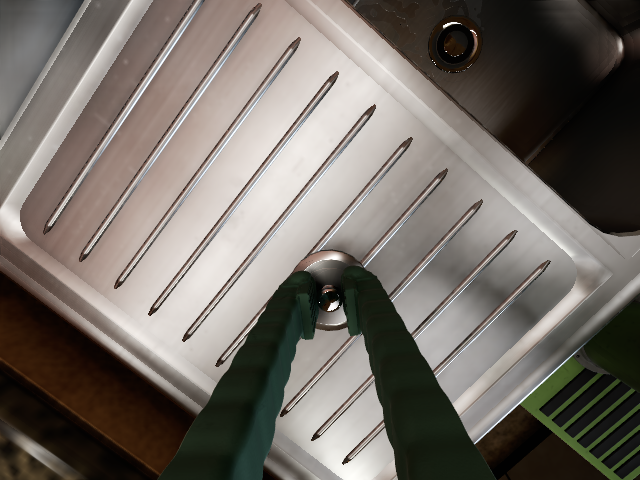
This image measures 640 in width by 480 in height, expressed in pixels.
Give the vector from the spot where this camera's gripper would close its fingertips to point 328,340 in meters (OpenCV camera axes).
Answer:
(0.002, 0.062, 0.086)

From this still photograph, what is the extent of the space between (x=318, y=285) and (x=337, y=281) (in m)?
0.015

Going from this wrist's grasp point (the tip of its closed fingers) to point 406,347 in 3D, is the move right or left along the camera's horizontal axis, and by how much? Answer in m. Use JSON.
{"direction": "right", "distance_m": 0.027}

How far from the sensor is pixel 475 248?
29.4 centimetres

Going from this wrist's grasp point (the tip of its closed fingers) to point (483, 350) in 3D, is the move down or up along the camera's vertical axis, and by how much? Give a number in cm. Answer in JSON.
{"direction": "down", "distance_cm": 7.1}

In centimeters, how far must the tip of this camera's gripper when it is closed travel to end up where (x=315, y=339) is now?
10.7

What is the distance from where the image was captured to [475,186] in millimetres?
285

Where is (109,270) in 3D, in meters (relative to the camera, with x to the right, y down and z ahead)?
(-0.219, 0.032, 0.314)

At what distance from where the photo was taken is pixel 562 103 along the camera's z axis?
52.2cm

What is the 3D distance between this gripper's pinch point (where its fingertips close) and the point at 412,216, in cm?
12.2

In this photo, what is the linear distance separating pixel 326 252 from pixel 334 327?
63mm

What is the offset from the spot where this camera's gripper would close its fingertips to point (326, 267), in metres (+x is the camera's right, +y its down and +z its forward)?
(-0.002, -0.021, 0.007)

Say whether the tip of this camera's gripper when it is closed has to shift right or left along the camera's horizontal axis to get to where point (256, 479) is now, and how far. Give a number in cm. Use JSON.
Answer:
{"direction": "left", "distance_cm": 2.7}

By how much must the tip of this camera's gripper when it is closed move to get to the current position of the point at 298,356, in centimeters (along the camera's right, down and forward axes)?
(-3.0, 8.1, 9.0)

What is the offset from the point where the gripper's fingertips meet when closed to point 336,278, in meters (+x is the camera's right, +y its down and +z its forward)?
(0.006, -0.013, 0.007)

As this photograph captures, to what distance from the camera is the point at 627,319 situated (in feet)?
1.932

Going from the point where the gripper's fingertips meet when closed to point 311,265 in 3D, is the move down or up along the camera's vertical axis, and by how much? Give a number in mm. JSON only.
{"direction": "up", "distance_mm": 23}

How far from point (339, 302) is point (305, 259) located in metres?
0.044

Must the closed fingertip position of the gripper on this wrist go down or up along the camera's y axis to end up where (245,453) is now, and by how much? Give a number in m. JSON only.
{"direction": "down", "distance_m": 0.018}

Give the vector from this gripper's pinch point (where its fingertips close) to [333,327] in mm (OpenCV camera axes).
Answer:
(4, 28, 16)
